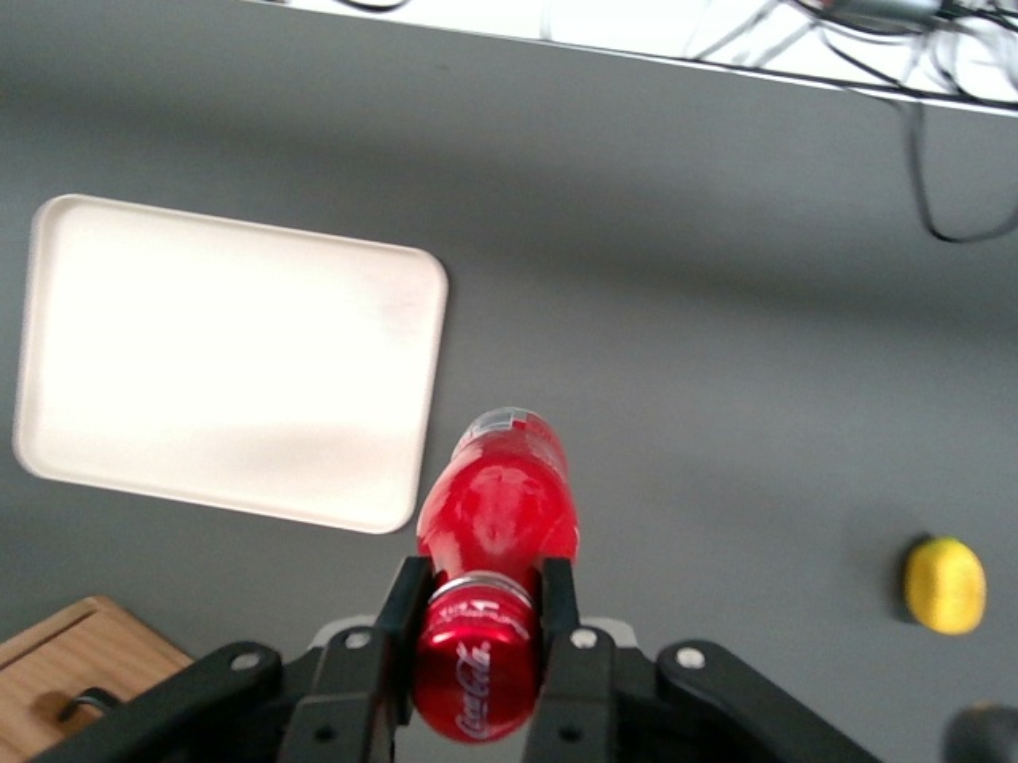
(1) Let me know the depth of the bottle at column 492, row 542. Reply in plain English.
Solution: 150 millimetres or so.
(2) Ignore everything else; how wide is the tray at column 223, row 360? Reply in plain English.
Solution: It measures about 269 millimetres.
(3) Tell me the actual length of the tray at column 223, row 360. Reply in plain English.
Solution: Maybe 387 millimetres.
(4) What is the true 3D distance from the bottle at column 492, row 542 to the tray at column 223, row 360? Reply in plain English.
Solution: About 500 millimetres, straight-line.
